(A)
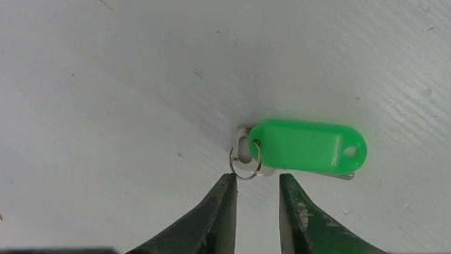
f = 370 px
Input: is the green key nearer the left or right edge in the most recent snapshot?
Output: Right
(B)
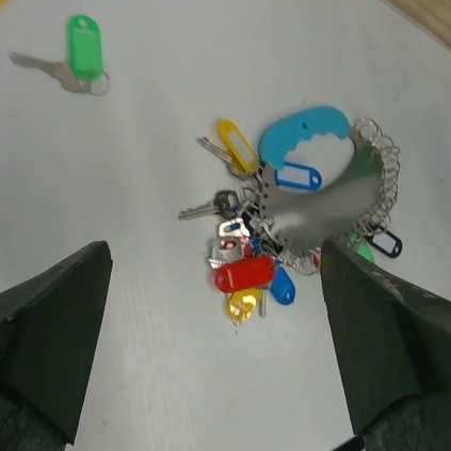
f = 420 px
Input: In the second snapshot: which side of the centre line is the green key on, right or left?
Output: Left
